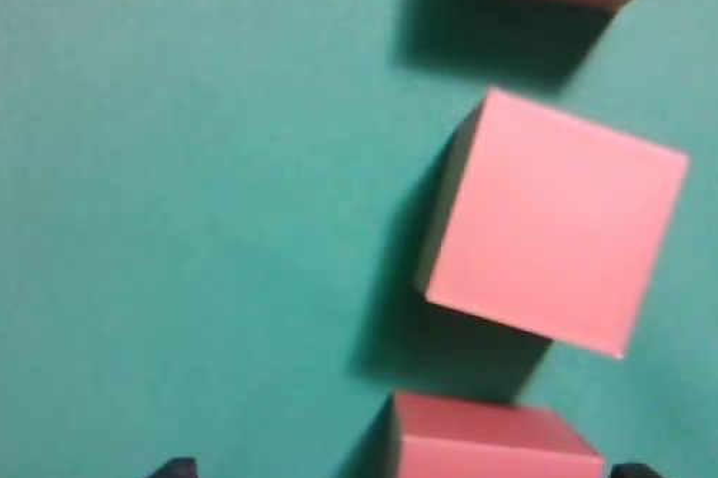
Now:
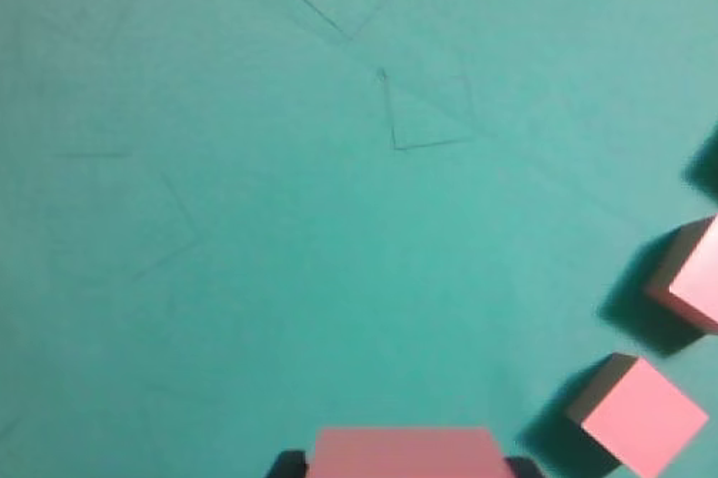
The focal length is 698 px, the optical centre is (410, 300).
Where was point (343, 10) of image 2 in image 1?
out of view
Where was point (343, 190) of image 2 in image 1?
out of view
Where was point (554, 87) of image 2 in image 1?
out of view
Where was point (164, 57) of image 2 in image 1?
out of view
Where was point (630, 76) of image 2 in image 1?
out of view
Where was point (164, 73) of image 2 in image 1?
out of view
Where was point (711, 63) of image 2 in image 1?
out of view
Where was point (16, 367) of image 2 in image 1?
out of view
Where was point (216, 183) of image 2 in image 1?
out of view
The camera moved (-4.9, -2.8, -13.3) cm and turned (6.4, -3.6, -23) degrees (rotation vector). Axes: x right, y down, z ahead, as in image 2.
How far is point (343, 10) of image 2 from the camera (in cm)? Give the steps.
In image 1: out of view, so can't triangulate
Depth ≈ 26.0 cm
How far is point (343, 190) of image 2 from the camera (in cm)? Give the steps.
In image 1: out of view, so can't triangulate
Depth ≈ 26.0 cm
